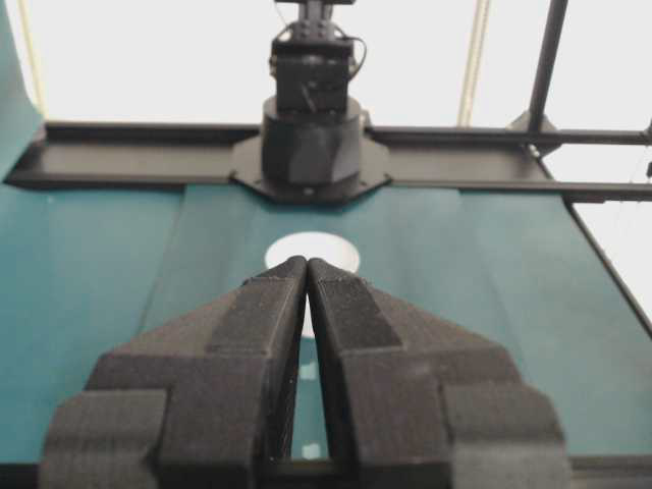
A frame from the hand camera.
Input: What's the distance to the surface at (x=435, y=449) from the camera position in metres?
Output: 0.076 metres
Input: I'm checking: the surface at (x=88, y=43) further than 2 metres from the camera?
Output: no
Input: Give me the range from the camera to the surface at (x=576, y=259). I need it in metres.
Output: 0.655 metres
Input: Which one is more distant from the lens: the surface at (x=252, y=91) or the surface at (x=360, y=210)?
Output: the surface at (x=252, y=91)
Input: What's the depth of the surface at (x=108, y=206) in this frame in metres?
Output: 0.744 metres
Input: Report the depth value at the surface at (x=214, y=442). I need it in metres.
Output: 0.077 metres
